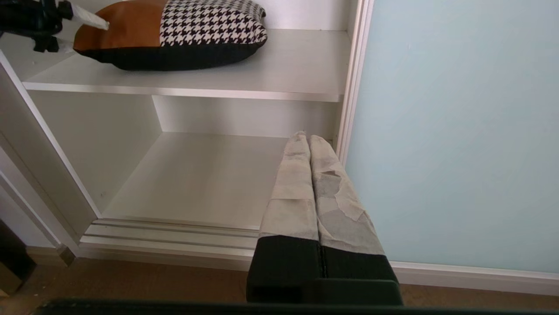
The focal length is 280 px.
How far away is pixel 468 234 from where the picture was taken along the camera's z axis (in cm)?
69.7

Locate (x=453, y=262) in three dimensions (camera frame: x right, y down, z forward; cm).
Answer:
(48.3, 29.0, 77.9)

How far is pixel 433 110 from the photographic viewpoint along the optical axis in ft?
1.603

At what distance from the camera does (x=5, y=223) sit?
2.443 feet

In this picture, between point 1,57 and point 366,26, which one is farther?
point 1,57

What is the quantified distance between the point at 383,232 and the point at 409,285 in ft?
0.872

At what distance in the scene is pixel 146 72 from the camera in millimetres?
642

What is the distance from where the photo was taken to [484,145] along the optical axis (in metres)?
0.527

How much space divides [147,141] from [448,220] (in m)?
1.048

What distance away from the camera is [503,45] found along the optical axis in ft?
1.359

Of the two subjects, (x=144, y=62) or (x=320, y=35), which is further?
(x=320, y=35)

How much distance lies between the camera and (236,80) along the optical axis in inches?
24.19

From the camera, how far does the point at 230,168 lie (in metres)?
1.028

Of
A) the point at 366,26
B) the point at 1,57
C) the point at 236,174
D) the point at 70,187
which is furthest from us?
the point at 236,174

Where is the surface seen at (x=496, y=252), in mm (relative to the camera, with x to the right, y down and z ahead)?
(572, 249, 738)

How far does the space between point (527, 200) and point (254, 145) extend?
0.835 metres

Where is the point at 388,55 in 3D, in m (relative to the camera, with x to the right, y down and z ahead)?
(0.166, -0.160, 0.436)

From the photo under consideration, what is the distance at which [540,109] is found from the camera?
0.474 m

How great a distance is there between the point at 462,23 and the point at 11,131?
0.891 m

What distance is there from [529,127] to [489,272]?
49.1 centimetres

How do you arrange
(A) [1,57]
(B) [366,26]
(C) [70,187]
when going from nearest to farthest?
(B) [366,26] < (A) [1,57] < (C) [70,187]

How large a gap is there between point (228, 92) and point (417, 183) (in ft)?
1.456
